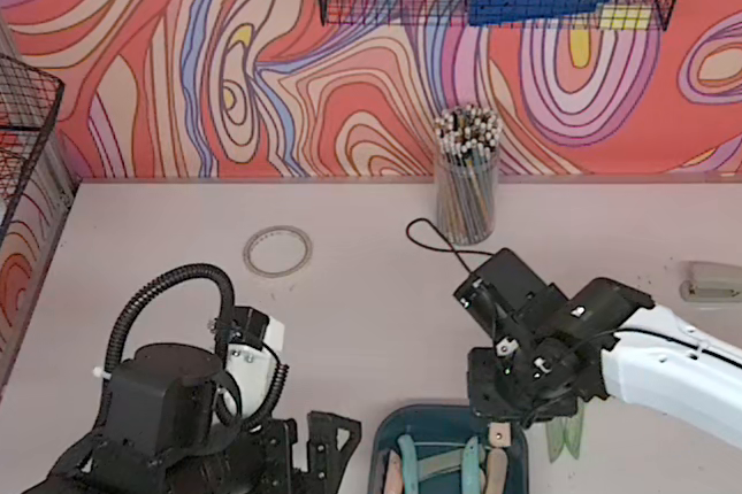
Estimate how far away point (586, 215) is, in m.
1.20
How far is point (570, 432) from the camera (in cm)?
97.0
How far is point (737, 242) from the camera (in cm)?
115.8
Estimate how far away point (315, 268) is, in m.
1.13
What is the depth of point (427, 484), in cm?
92.5
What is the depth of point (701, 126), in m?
1.21
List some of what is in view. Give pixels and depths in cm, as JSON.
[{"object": "masking tape roll", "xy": [310, 251], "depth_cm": 114.7}]
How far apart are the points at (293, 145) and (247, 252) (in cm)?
18.4
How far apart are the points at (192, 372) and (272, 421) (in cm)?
10.6
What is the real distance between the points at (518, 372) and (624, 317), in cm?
13.4
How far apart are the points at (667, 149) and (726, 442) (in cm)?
75.3
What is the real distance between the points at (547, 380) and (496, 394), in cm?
15.6
